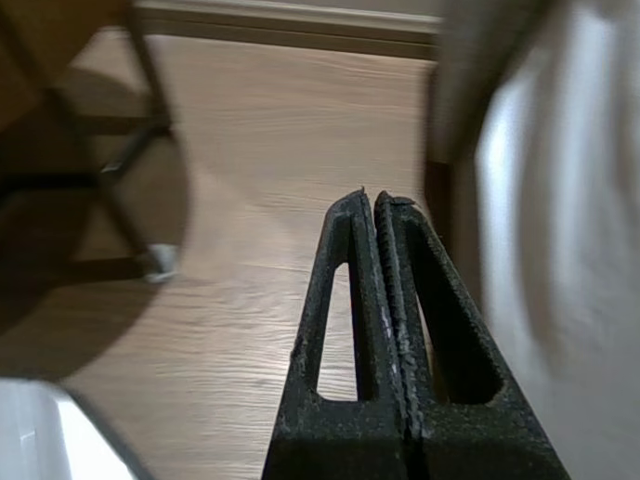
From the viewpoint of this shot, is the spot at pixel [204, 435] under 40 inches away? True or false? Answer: True.
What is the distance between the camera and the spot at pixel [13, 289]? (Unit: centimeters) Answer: Around 76.8 centimeters.
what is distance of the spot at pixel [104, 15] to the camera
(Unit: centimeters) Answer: Around 39.7 centimeters.
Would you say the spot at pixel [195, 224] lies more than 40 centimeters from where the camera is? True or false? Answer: True.
